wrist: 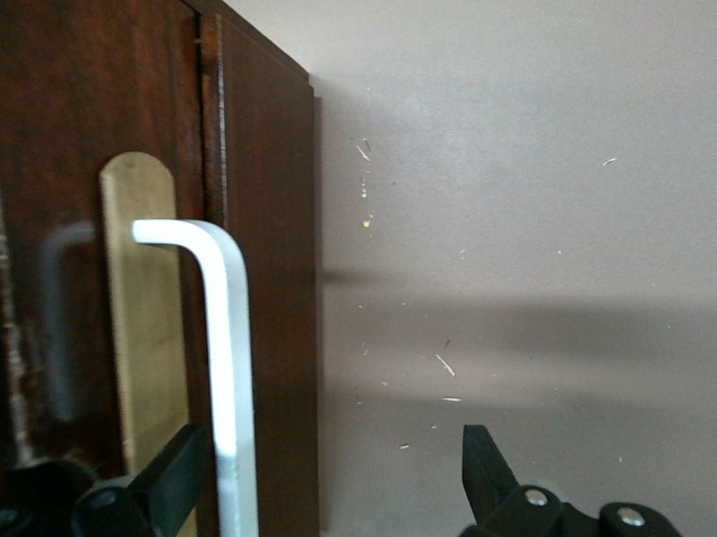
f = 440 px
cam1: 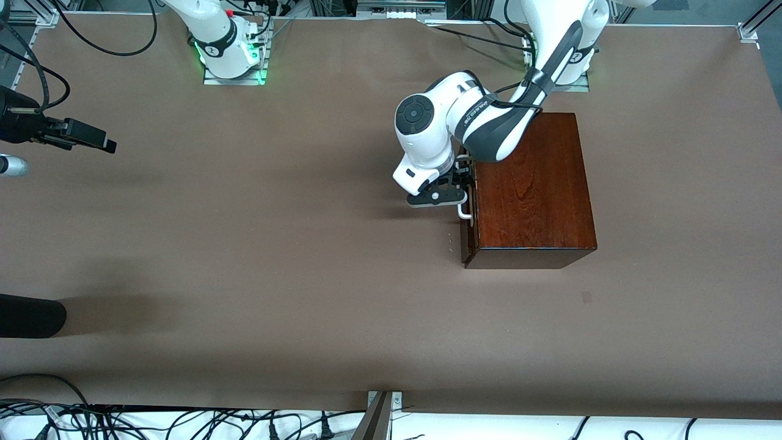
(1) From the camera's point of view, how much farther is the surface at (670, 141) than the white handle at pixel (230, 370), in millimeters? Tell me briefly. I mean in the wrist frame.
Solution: Estimated 95 mm.
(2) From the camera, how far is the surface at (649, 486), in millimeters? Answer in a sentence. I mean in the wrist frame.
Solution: The depth is 251 mm.
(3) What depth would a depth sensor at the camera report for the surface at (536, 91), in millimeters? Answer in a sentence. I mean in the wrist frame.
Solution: The surface at (536, 91) sits about 240 mm away.
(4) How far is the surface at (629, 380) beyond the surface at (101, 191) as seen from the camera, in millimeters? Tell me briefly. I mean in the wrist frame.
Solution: About 125 mm.
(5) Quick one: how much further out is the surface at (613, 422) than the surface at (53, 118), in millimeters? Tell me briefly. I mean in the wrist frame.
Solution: 143 mm, approximately.
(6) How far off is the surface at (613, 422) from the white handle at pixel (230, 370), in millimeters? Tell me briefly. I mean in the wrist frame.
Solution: Roughly 229 mm in a straight line.
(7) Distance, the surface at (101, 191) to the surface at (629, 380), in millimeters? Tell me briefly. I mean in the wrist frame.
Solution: Somewhere around 272 mm.
